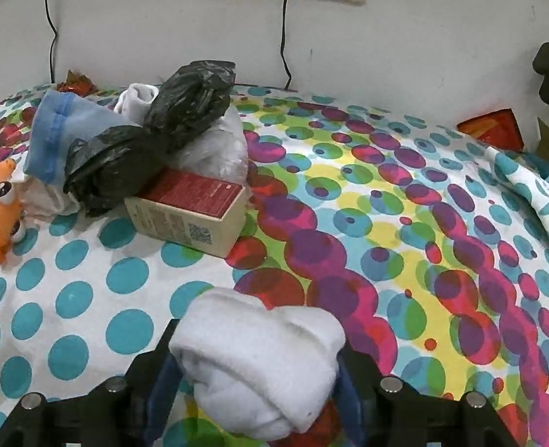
Prompt: How much distance separates the camera from the spot at pixel x=203, y=283 (millimetres)? Reply in plain English.
Response: The spot at pixel x=203, y=283 appears at a camera distance of 147 mm.

Prompt: camera to the spot at pixel x=167, y=264 distance pls
In millimetres, please. Reply in plain English.
Response: The range from the camera to the spot at pixel x=167, y=264 is 155 mm.

Prompt: Could you estimate how far the spot at pixel x=155, y=389 is from the camera (millimetres)? Reply in plain English.
Response: The spot at pixel x=155, y=389 is at a depth of 69 mm.

Prompt: Would you say the spot at pixel x=285, y=181 or the spot at pixel x=216, y=149 is farther from the camera? Reply in plain English.
Response: Between the spot at pixel x=285, y=181 and the spot at pixel x=216, y=149, the object deeper in the scene is the spot at pixel x=285, y=181.

Prompt: Please determine how far apart the spot at pixel x=178, y=286 and the spot at pixel x=285, y=181 are. In millimetres, please. Reply in plain English.
Response: The vector from the spot at pixel x=178, y=286 to the spot at pixel x=285, y=181 has a length of 104 mm.

Prompt: Along the viewing direction, how far away is the spot at pixel x=178, y=286 (millimetres)? Reply in plain English.
Response: In this image, the depth of the spot at pixel x=178, y=286 is roughly 145 mm.

Prompt: Please verify whether the lens is less than 80 mm from the spot at pixel x=39, y=247.
Response: no

Prompt: Please compute the straight-line distance between the spot at pixel x=167, y=264 and the spot at pixel x=39, y=247. In millimetres, please. Reply in plain English.
Response: distance from the spot at pixel x=167, y=264 to the spot at pixel x=39, y=247 is roughly 100 mm

